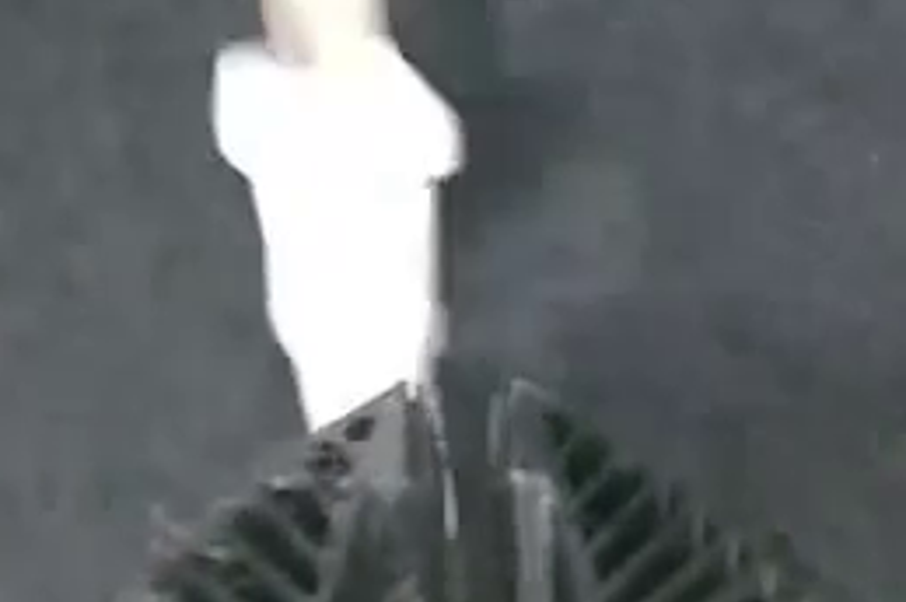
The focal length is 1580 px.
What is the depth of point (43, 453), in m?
0.14
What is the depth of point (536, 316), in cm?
13.9
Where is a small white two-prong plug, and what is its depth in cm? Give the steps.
Pixel: (337, 120)
Endpoints: (224, 159), (438, 95)
Apparent size = √((438 - 224)² + (159 - 95)²) = 223 px
Actual size ≈ 1.9 cm
Depth = focal length · actual size / apparent size = 1580 · 1.9 / 223 = 13.5 cm
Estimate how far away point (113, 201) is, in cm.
13.2
